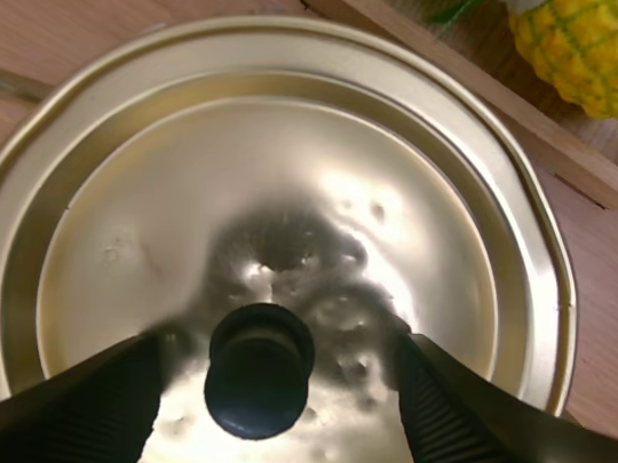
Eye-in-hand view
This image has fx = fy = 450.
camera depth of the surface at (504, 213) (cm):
11.6
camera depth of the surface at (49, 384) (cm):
9.8
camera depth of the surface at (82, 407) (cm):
9.7
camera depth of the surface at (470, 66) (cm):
15.9
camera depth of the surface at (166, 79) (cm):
11.0
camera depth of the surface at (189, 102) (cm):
11.4
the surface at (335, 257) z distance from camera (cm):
12.2
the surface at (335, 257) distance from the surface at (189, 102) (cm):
5.6
